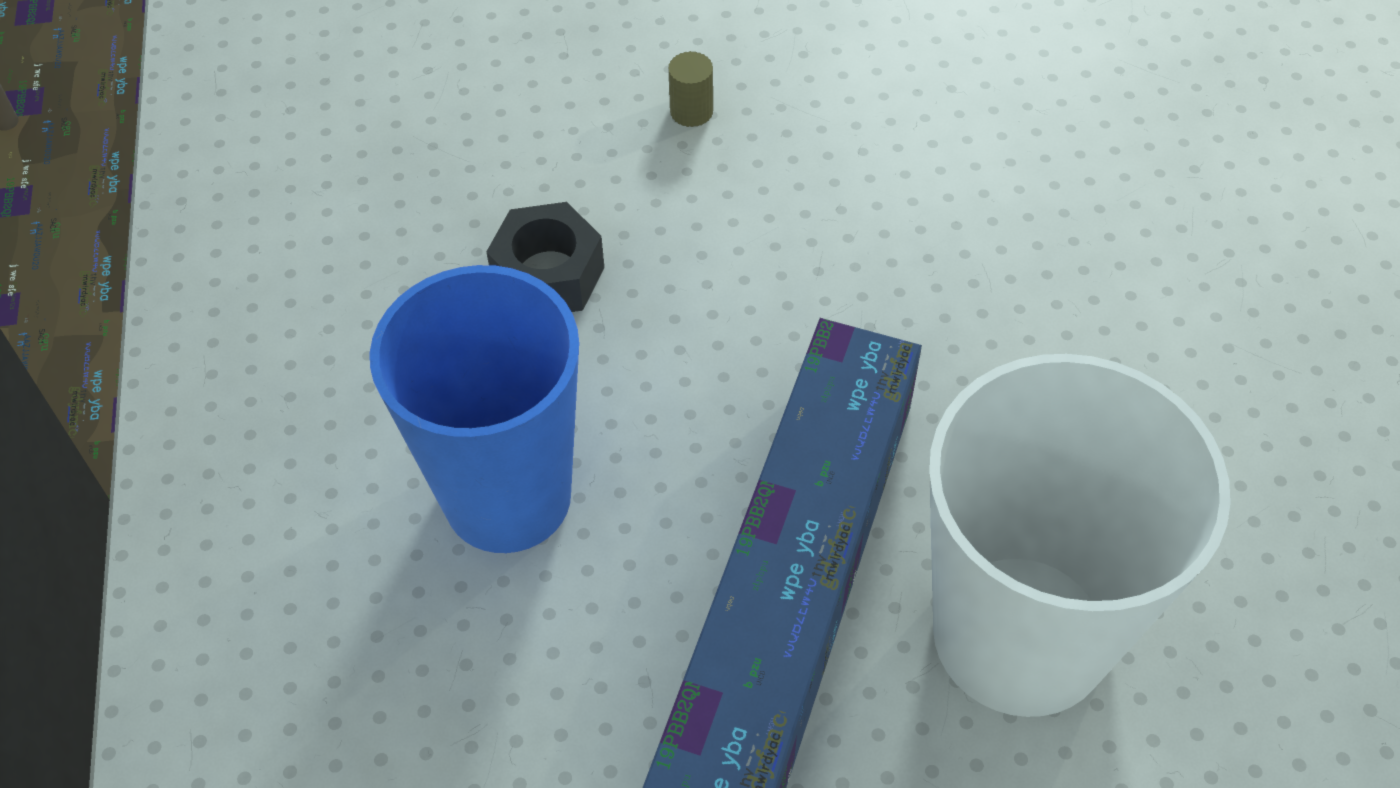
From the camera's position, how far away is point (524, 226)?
2.041 feet

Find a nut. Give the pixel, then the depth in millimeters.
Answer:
[552,236], 632 millimeters

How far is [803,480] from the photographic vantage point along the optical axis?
53.3cm

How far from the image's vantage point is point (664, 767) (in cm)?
47.9

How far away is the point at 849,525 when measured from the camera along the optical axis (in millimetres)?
523

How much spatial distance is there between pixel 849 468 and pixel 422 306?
0.491 ft

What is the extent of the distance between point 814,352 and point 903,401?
36mm

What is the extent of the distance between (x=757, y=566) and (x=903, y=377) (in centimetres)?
8.9

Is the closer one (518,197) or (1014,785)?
(1014,785)

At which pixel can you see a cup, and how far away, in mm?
(485, 377), 556 mm

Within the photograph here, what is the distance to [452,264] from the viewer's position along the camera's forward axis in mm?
637

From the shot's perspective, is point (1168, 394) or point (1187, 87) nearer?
point (1168, 394)

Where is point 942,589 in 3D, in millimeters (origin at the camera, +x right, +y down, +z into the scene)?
(74, 60, 490)

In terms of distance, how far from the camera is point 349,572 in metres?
0.562

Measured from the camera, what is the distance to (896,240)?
25.24 inches

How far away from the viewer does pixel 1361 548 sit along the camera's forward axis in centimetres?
56.3

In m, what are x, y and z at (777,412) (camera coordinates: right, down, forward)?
(0.029, 0.007, 0.597)

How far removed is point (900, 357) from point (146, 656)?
0.277 meters

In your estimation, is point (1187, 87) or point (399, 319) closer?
point (399, 319)
